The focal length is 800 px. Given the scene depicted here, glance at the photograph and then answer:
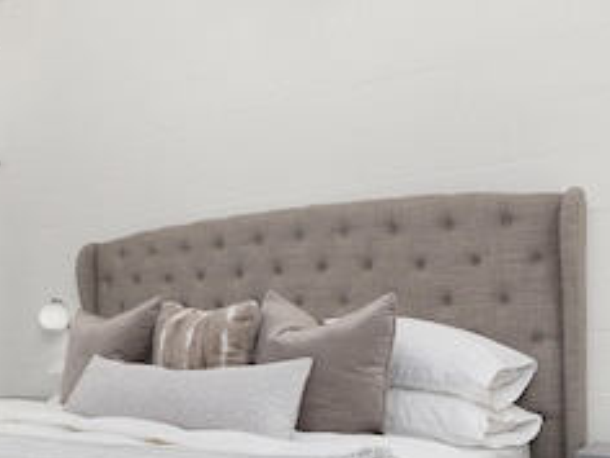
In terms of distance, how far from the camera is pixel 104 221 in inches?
156

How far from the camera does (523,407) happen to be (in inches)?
110

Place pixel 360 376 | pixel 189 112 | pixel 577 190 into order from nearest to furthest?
pixel 360 376 → pixel 577 190 → pixel 189 112

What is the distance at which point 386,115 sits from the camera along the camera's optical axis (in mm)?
3298

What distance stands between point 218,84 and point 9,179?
150 cm

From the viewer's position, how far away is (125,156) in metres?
3.94

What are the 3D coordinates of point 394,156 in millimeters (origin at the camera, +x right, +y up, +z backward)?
(304, 257, -3265)

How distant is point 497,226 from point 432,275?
0.26 meters

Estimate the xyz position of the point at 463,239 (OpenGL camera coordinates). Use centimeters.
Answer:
(51, -5, -296)

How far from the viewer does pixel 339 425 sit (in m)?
2.38

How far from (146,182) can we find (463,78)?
58.5 inches

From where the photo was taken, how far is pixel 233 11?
12.1 ft

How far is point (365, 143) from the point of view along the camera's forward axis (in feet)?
10.9

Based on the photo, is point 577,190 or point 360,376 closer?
point 360,376

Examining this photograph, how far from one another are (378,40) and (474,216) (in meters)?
0.83

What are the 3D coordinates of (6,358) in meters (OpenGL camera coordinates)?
(-1.68, -0.72, -4.26)

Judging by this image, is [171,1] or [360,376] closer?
[360,376]

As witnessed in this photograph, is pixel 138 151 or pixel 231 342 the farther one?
pixel 138 151

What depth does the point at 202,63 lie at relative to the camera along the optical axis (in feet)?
12.3

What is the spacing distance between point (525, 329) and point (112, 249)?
6.22ft

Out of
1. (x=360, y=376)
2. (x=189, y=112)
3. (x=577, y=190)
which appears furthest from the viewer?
(x=189, y=112)

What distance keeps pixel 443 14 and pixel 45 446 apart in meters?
2.17

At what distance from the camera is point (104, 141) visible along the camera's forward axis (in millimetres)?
4016
